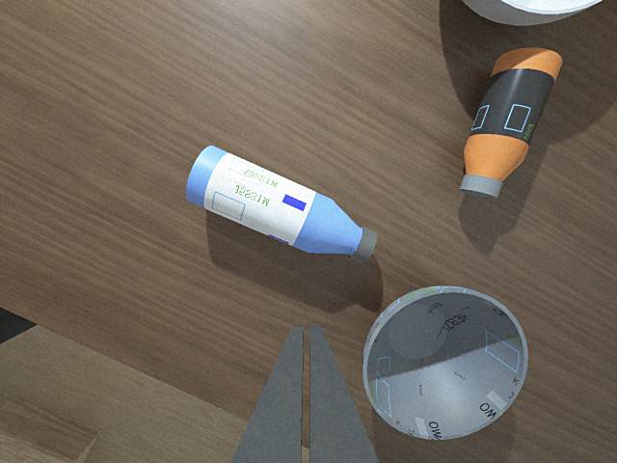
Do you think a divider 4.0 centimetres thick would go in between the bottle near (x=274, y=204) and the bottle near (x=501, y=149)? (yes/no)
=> yes
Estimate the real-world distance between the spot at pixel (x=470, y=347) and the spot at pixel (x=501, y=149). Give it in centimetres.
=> 18.3 centimetres
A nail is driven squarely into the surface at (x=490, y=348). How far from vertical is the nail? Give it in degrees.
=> 58°
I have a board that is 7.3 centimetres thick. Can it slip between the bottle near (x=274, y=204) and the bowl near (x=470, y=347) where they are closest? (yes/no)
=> no
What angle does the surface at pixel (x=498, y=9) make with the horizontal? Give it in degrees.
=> 82°
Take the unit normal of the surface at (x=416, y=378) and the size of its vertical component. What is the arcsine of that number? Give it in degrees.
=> 42°
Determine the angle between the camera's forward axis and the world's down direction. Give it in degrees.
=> 9°
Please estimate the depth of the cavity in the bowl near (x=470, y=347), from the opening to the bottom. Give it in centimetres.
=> 5.5 centimetres
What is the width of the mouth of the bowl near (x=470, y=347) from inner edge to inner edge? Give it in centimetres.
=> 12.9 centimetres
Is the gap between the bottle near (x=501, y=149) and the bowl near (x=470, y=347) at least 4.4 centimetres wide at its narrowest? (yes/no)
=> yes
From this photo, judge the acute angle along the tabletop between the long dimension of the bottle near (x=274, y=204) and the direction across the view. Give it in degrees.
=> 24°
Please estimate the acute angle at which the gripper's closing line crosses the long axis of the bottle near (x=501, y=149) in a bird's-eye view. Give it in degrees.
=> 74°
